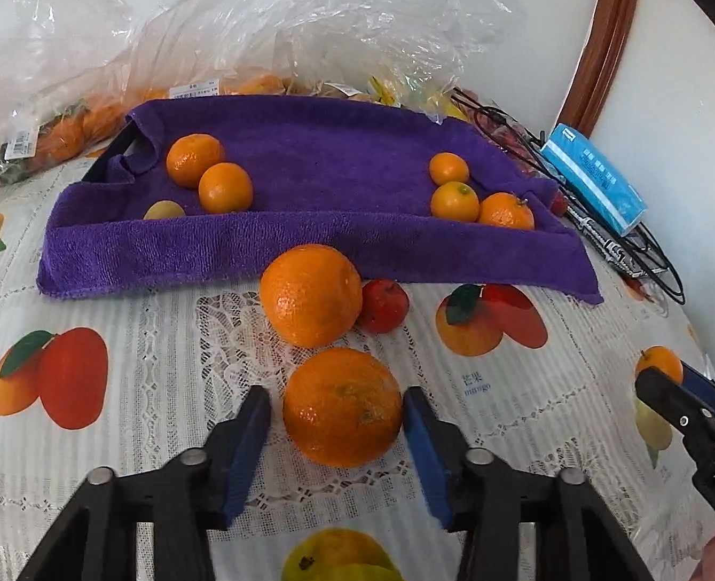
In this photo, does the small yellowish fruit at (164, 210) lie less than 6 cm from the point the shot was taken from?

no

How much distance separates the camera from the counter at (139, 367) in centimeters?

11.6

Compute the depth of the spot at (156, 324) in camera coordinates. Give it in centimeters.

13.1

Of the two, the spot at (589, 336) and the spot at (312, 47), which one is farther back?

spot at (312, 47)

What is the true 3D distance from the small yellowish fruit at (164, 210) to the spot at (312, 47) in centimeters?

23.5

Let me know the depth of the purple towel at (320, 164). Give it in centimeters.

24.9

